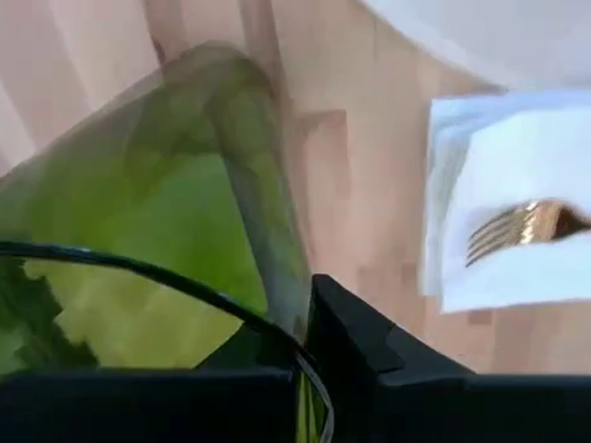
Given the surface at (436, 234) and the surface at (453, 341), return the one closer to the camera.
The surface at (436, 234)
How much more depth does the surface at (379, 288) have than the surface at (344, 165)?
2 inches
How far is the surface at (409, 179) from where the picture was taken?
8 inches
